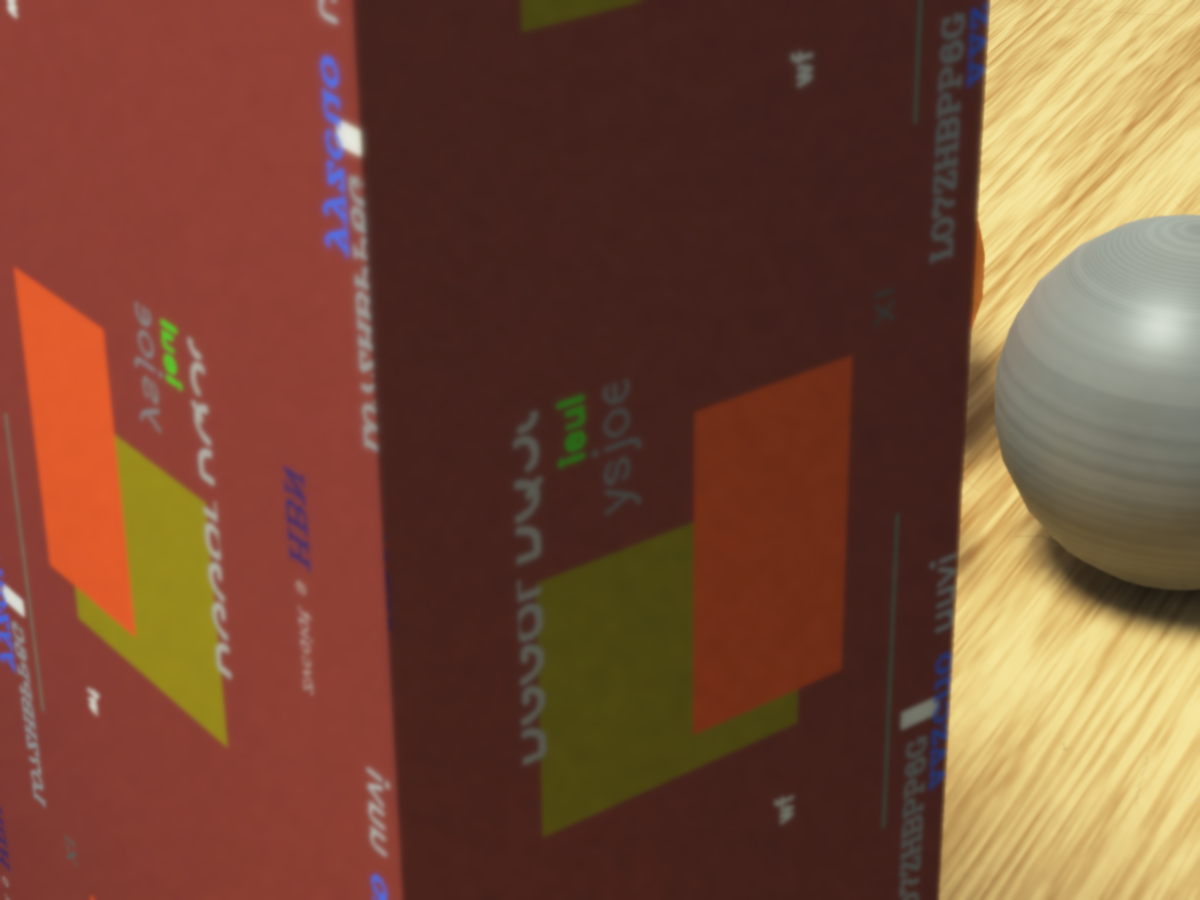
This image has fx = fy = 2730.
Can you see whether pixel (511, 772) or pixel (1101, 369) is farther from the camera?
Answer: pixel (1101, 369)
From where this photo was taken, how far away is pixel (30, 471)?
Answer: approx. 27.2 centimetres
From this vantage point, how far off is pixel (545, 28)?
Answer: approx. 20.6 centimetres
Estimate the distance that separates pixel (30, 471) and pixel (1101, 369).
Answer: approx. 17.6 centimetres
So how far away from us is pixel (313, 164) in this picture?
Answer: approx. 20.6 centimetres
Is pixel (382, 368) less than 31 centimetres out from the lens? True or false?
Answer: true
